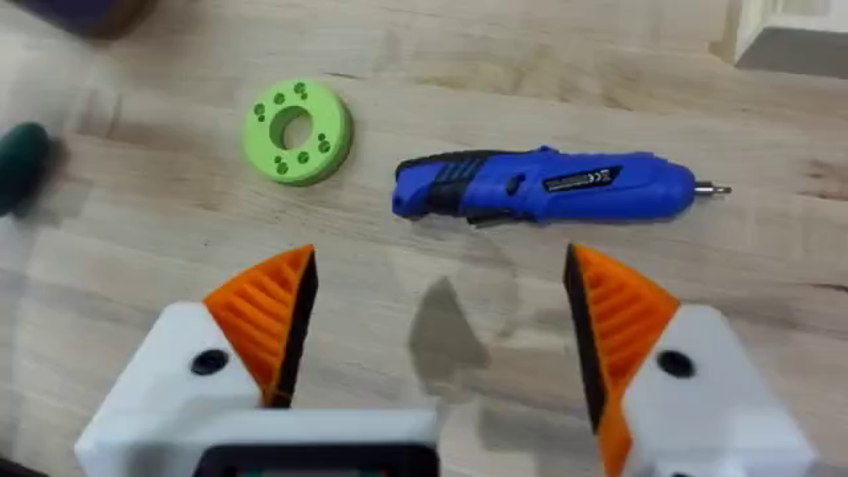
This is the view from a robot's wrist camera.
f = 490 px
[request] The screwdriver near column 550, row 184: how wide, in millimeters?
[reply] Around 45 mm, I'd say.
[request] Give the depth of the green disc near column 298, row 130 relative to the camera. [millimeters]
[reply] It's roughly 409 mm from the lens.
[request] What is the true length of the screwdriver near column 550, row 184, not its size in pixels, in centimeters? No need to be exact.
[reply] Around 20 cm, longest side.
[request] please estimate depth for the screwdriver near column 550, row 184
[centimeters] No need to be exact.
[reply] I'd estimate 32 cm.
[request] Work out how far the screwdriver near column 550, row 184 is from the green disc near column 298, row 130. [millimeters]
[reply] I get 217 mm.
